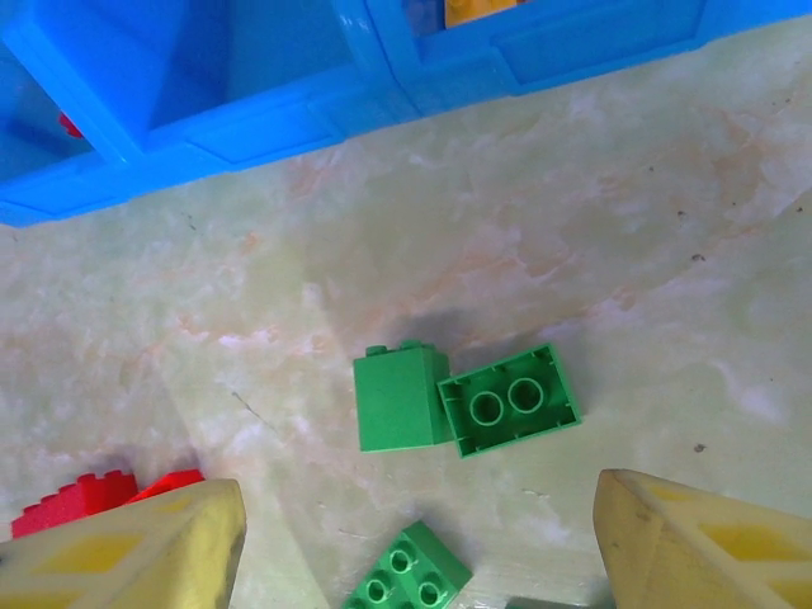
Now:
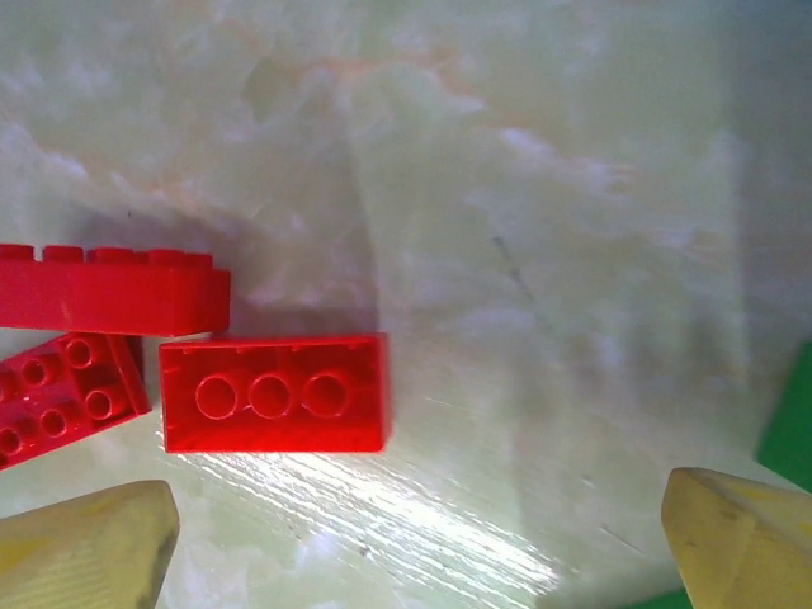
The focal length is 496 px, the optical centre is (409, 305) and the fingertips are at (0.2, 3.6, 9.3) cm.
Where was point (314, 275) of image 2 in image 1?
[167, 456]
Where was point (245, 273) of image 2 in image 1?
[140, 471]
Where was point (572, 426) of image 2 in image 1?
[301, 475]
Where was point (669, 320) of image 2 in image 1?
[321, 390]
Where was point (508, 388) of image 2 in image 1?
[264, 470]
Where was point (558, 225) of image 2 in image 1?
[256, 370]
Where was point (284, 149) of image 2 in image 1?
[140, 399]
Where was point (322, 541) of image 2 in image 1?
out of view
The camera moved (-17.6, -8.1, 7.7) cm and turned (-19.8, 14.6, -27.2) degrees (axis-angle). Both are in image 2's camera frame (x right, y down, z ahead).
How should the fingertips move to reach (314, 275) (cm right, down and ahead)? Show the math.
Match in image 1: (167, 456)
Lens distortion: small
Without the rotation = (167, 456) rotated by (19.8, -14.6, 27.2) degrees = (-21, 114)
Shift in x = -21 - 314 = -335 px
Pixels from centre = -21 - 409 = -430 px
Depth = (focal length × move right - pixels from centre × move ahead) / shift = (496 × (-17.6) - (-430) × 7.7) / (-335) = (-8729.6 - (-3311)) / (-335) = -5418.6 / (-335) = 16.2 cm
Right of the camera = (x - centre x) × depth / focal length = (314 - 409) × 16.2 / 496 = -3.1 cm
Down from the camera = (y - centre y) × depth / focal length = (275 - 305) × 16.2 / 496 = -1.0 cm
Offset = (right, down, depth) - fingertips = (-3.1, -1.0, 16.2) - (0.2, 3.6, 9.3) = (-3.3, -4.6, 6.9) cm
Between the fingers? no
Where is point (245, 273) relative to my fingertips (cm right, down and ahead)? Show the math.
Match in image 1: (140, 471)
Lens distortion: small
Without the rotation = (140, 471) rotated by (19.8, -14.6, 27.2) degrees = (-63, 114)
Shift in x = -63 - 245 = -308 px
Pixels from centre = -63 - 409 = -472 px
Depth = (focal length × move right - pixels from centre × move ahead) / shift = (496 × (-17.6) - (-472) × 7.7) / (-308) = (-8729.6 - (-3634.4)) / (-308) = -5095.2 / (-308) = 16.5 cm
Right of the camera = (x - centre x) × depth / focal length = (245 - 409) × 16.5 / 496 = -5.5 cm
Down from the camera = (y - centre y) × depth / focal length = (273 - 305) × 16.5 / 496 = -1.1 cm
Offset = (right, down, depth) - fingertips = (-5.5, -1.1, 16.5) - (0.2, 3.6, 9.3) = (-5.7, -4.7, 7.2) cm
Between the fingers? no
